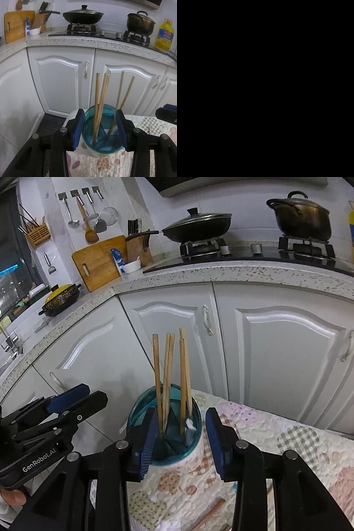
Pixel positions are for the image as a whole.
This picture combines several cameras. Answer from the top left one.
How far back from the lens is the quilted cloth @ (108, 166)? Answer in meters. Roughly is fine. The camera is separated from the quilted cloth @ (108, 166) by 0.22 m.
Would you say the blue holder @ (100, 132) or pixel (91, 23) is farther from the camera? Of the blue holder @ (100, 132) and pixel (91, 23), the more distant from the viewpoint is pixel (91, 23).
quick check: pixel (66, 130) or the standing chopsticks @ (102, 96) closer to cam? In the comparison between pixel (66, 130) and the standing chopsticks @ (102, 96), the closer to the camera is pixel (66, 130).
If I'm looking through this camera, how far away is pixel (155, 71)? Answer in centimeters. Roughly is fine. The camera is separated from pixel (155, 71) by 46 cm.
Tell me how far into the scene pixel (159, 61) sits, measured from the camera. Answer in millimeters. Pixel (159, 61) appears at a camera distance of 400 mm.
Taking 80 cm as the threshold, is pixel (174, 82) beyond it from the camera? No.
